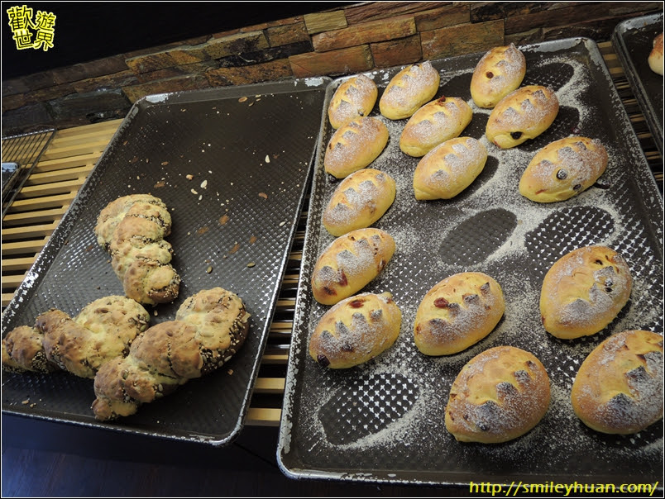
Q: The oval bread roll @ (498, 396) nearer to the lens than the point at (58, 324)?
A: Yes
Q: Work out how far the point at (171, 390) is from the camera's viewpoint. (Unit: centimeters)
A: Around 81.7 cm
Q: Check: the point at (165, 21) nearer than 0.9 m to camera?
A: Yes
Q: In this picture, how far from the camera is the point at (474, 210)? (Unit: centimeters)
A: Around 85.1 cm
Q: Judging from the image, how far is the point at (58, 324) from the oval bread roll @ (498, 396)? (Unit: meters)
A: Around 0.608 m
